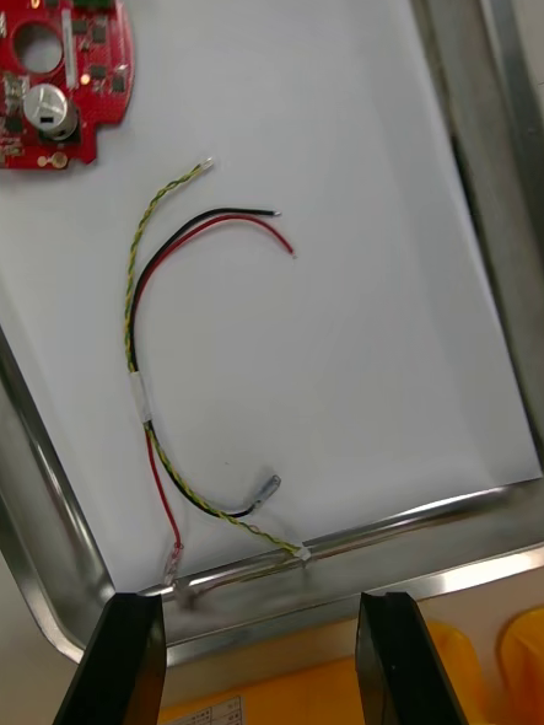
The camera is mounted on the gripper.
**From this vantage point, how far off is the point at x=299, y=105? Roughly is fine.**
8 inches

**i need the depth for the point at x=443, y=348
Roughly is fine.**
8 inches

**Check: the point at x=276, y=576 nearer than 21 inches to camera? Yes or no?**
yes

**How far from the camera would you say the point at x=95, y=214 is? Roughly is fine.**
8 inches

